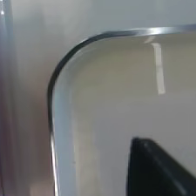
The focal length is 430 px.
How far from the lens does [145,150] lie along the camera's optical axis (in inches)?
4.36

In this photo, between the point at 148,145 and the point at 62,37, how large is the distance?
0.094 m

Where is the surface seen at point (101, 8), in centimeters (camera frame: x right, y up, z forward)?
(0.2, 4.1, 19.2)

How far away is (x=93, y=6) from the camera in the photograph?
191 mm

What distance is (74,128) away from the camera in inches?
8.20

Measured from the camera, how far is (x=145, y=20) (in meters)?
0.196

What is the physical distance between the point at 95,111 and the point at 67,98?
0.59 inches

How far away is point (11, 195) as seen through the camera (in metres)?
0.213

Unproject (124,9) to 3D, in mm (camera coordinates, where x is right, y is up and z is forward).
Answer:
(12, 40, 193)

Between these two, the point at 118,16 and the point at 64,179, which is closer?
the point at 118,16

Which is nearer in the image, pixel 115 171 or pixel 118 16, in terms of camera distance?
pixel 118 16

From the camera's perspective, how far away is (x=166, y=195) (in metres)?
0.093

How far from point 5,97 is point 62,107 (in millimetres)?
27

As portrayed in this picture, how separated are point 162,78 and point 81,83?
0.124ft

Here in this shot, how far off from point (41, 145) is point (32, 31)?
0.056m

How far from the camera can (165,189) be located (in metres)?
0.093

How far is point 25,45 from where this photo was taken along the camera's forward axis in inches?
7.60

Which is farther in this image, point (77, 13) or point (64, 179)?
point (64, 179)

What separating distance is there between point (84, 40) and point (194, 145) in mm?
75

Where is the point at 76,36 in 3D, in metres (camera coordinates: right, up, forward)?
(-0.010, 0.028, 0.195)

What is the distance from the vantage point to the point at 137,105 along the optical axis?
20.9cm
